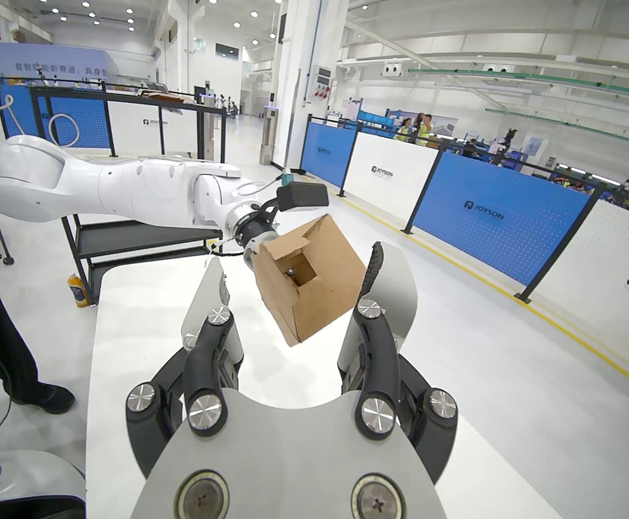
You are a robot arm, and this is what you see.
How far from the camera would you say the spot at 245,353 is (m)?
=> 0.487
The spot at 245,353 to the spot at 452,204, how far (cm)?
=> 293.2
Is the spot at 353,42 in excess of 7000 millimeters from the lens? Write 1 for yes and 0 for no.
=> 0
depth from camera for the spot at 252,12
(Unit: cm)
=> 443.4
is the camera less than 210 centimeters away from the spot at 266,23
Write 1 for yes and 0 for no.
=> 0
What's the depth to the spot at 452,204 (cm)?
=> 256.1
